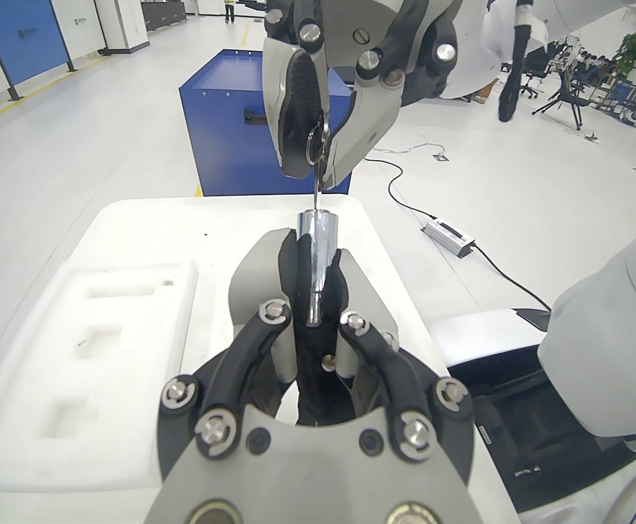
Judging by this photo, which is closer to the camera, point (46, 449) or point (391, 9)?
point (391, 9)

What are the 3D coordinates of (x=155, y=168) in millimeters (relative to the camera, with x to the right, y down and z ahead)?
(-1158, -668, 1835)

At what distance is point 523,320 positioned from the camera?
772 mm

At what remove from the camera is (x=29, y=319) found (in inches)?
13.27

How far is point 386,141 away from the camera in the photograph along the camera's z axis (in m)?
2.59

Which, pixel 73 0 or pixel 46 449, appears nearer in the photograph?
pixel 46 449

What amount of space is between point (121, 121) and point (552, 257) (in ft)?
11.93

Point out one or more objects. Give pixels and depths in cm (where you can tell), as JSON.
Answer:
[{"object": "key", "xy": [316, 193]}, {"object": "desk", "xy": [143, 218], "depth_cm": 55.7}, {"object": "foam tray", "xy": [43, 357], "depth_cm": 30.6}, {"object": "lock", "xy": [316, 268], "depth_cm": 10.8}]

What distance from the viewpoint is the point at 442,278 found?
1.37m

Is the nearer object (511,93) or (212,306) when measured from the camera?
(511,93)

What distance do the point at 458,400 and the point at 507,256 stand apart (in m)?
1.83

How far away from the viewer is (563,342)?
355 mm

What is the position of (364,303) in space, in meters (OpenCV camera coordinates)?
(0.016, 0.015, 0.095)

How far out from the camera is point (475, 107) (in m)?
3.80

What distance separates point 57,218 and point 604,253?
3.41 metres

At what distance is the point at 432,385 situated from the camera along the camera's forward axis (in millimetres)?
75

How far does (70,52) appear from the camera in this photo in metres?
3.53

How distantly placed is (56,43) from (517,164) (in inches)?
239.49
